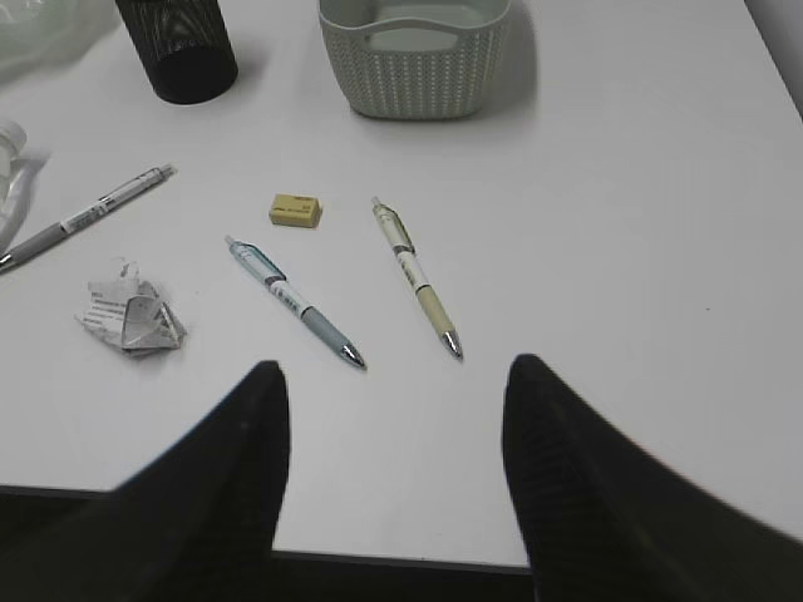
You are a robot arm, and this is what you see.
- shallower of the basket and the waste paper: waste paper
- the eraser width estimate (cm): 2.2
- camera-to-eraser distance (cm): 44.5
